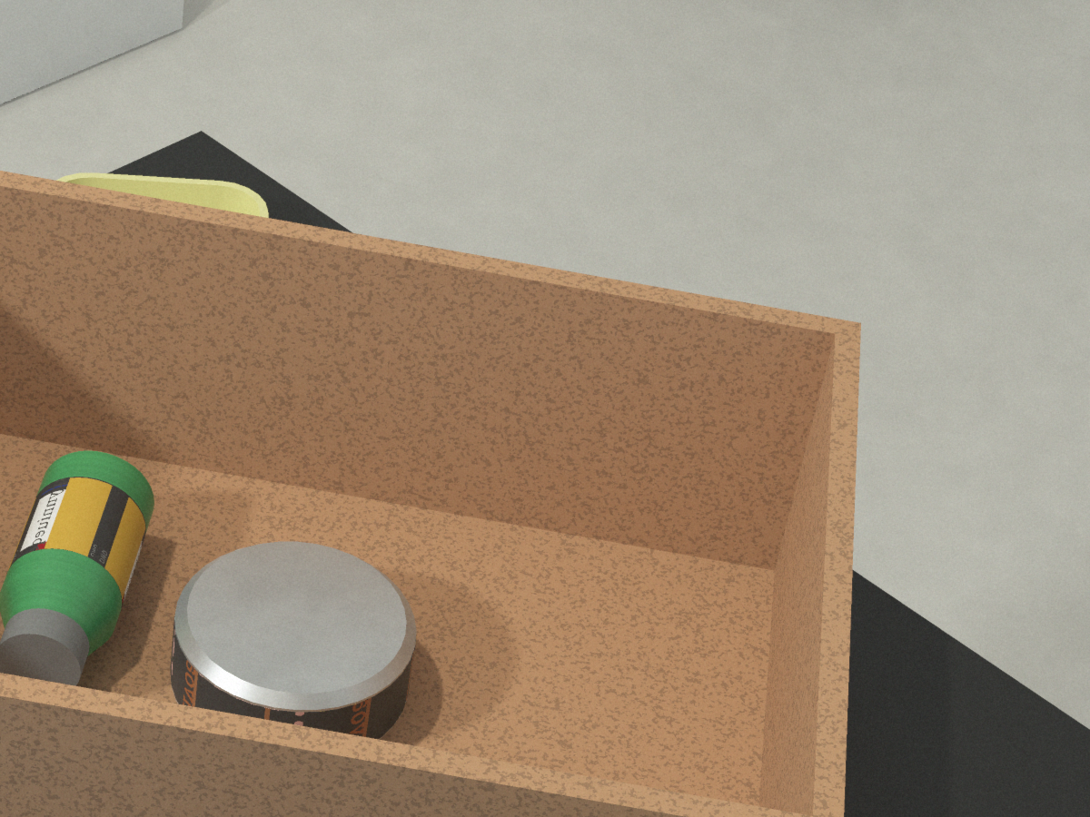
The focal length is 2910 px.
> Which is farther out, point x=421, y=212 or the can at pixel x=294, y=639?
point x=421, y=212
> Which is farther out, point x=95, y=756 or the bottle at pixel x=73, y=565?
bottle at pixel x=73, y=565
> Which is farther out, point x=768, y=428 or point x=512, y=259?
point x=512, y=259
> Please verify whether the lens is less than 730 mm from point x=575, y=505. Write 1 for yes and 0 for no.
0
> Need depth of point x=601, y=594 from the camera. [mm] Leave out the unit.
1102
> Quick one: depth of point x=460, y=643 in mm? Leave out the unit.
1071
